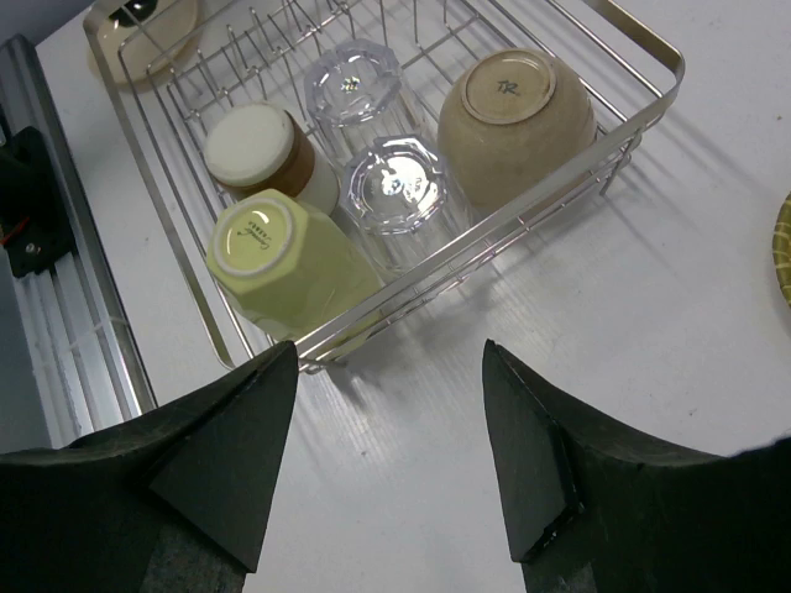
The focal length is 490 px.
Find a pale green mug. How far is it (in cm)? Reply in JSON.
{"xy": [283, 258], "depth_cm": 25.3}
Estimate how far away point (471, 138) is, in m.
0.31
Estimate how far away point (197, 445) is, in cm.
8.0
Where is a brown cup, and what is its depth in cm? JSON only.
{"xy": [261, 151], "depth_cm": 31.6}
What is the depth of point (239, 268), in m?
0.26
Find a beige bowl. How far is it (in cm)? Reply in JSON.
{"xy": [516, 125], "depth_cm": 30.0}
